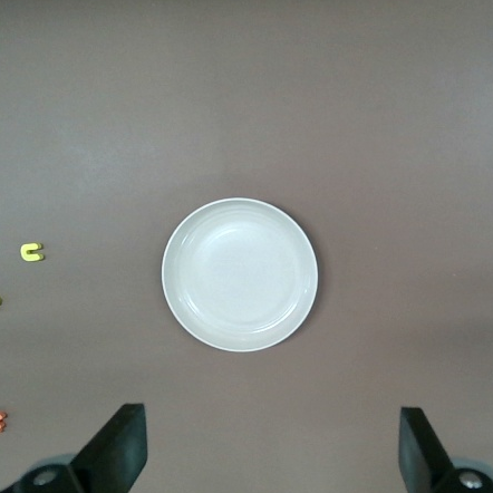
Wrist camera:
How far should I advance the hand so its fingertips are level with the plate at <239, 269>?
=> approx. 16.0 in
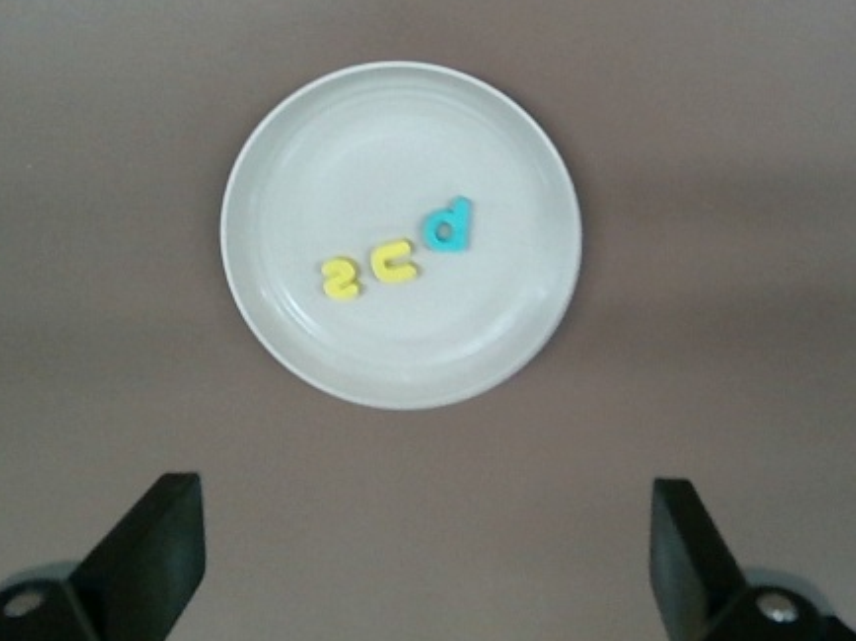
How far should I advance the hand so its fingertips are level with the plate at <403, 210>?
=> approx. 11.0 in
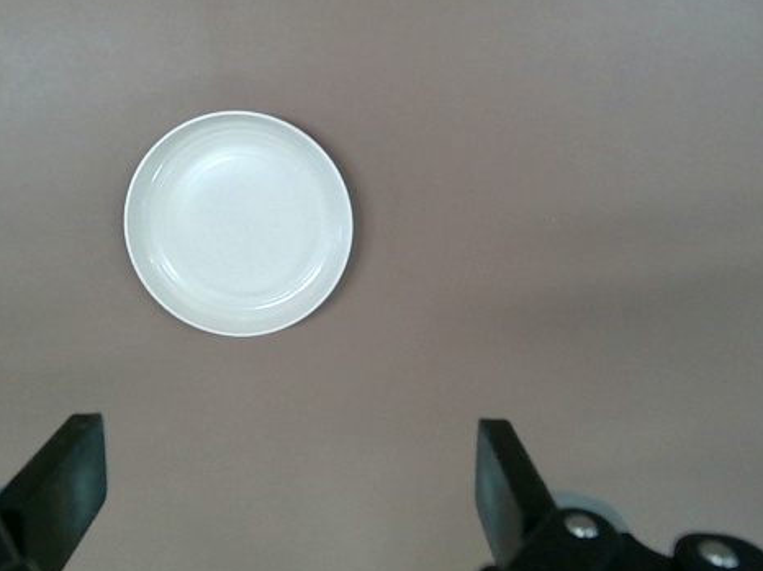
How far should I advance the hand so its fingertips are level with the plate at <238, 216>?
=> approx. 16.0 in
